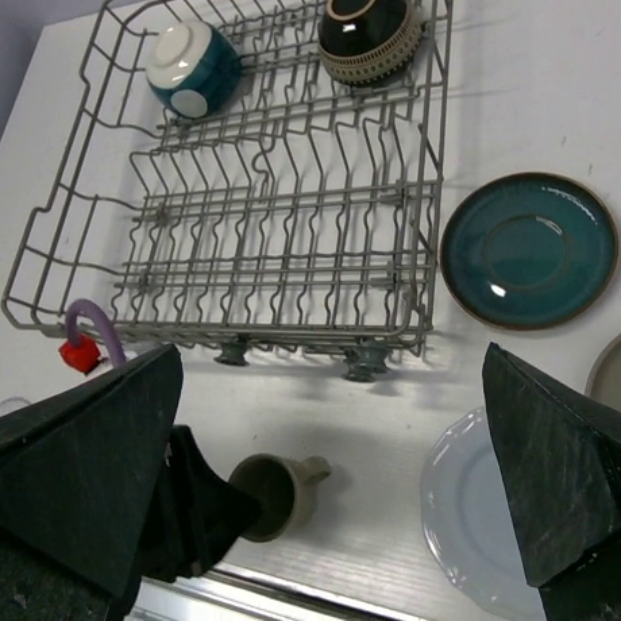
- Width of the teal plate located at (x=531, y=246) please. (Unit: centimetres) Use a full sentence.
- In reality, the teal plate located at (x=531, y=246) is 13.8 cm wide.
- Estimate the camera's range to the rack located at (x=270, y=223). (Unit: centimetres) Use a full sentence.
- The rack located at (x=270, y=223) appears at a camera distance of 55.9 cm.
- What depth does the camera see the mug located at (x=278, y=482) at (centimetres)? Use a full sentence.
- The estimated depth of the mug located at (x=278, y=482) from the camera is 43.5 cm.
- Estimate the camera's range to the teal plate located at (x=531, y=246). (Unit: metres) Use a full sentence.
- The camera is separated from the teal plate located at (x=531, y=246) by 0.445 m.
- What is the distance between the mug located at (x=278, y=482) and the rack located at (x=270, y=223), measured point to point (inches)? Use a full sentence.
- Taking depth into account, the mug located at (x=278, y=482) and the rack located at (x=270, y=223) are 10.3 in apart.
